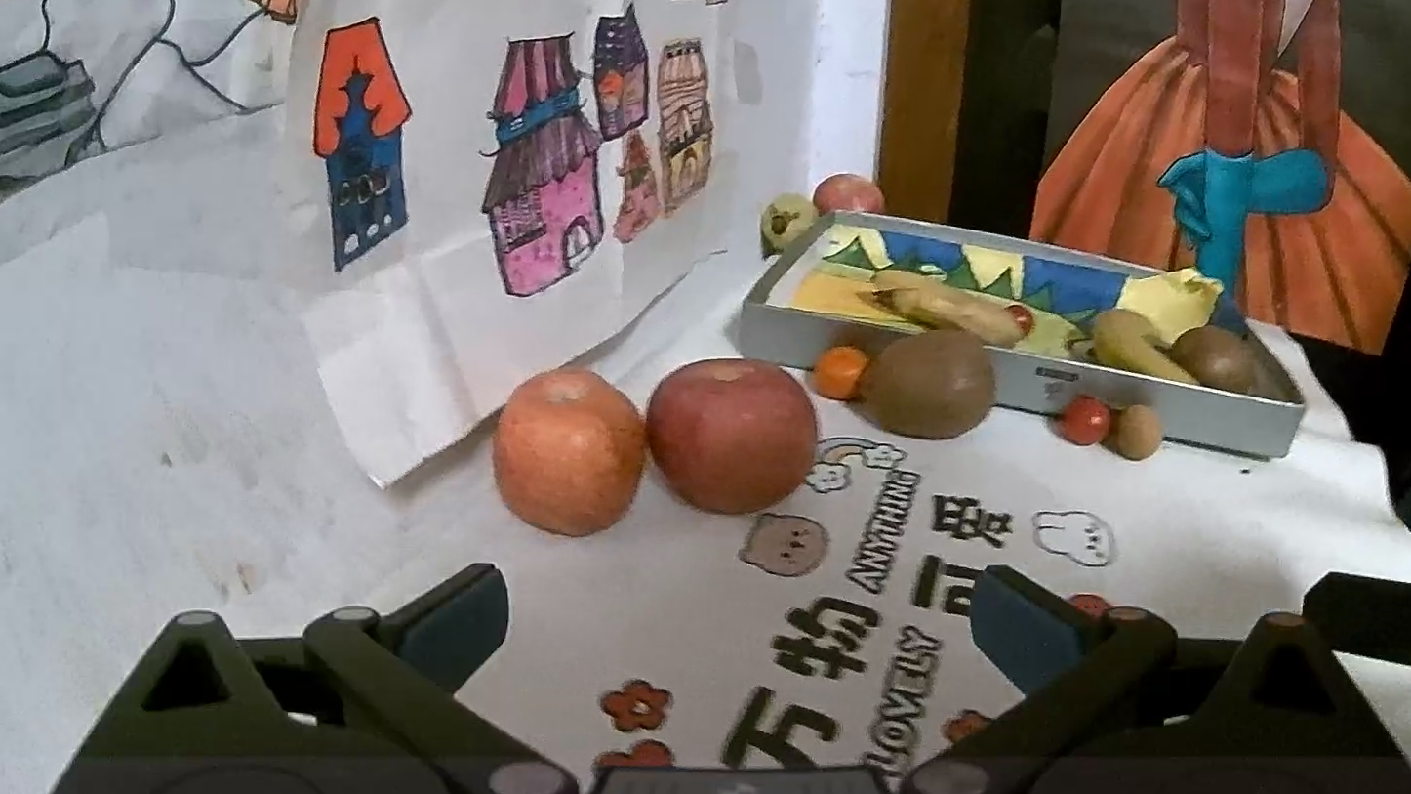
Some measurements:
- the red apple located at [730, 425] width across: 7 cm
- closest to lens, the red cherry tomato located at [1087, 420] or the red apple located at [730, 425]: the red apple
